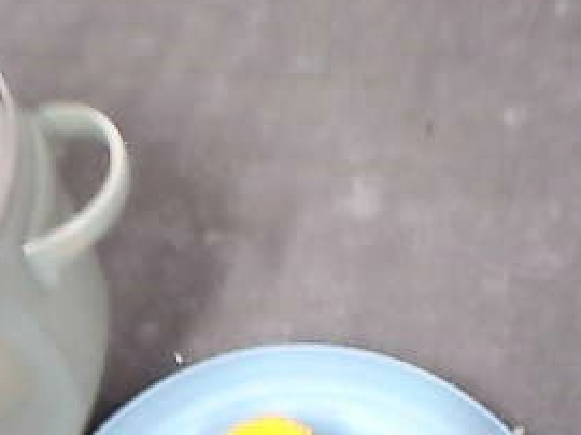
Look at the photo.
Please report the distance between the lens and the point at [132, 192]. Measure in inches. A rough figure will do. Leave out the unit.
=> 20
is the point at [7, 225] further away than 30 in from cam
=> nope
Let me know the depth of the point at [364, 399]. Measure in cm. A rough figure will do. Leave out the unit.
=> 40
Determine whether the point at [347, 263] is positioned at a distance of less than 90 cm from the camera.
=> yep
